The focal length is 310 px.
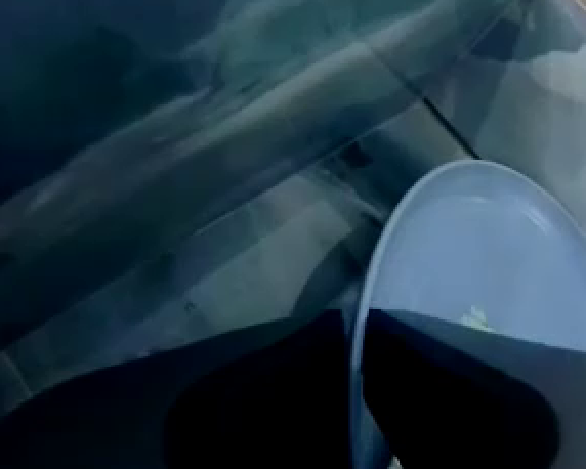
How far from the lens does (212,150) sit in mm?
69

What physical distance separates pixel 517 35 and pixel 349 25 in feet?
0.542

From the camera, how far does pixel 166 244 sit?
105mm

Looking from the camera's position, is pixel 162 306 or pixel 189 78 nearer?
pixel 189 78

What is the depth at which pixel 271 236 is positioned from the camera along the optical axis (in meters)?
0.130

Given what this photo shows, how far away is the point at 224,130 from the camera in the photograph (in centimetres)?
6.4

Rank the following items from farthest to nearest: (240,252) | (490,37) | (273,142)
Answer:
(490,37), (240,252), (273,142)

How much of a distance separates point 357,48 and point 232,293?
0.305ft

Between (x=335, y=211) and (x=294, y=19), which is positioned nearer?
(x=294, y=19)

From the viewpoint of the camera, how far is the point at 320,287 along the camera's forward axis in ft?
0.447

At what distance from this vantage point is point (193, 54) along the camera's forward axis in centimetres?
3.9

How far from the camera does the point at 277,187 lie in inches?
5.45

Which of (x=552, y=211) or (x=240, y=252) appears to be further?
(x=552, y=211)

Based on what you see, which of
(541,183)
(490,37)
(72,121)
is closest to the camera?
(72,121)

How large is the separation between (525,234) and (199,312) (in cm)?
19.2

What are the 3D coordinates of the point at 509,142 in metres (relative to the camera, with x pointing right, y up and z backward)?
(0.153, 0.060, -0.179)

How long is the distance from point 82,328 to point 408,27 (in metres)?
0.140

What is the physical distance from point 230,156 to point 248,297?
0.060 metres

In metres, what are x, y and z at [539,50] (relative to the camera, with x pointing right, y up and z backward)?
(0.149, 0.107, -0.128)

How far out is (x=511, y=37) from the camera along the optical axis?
0.448ft

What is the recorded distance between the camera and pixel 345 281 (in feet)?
0.472

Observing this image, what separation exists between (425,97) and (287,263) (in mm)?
172

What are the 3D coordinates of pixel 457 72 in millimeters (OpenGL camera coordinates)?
(115, 111, -176)
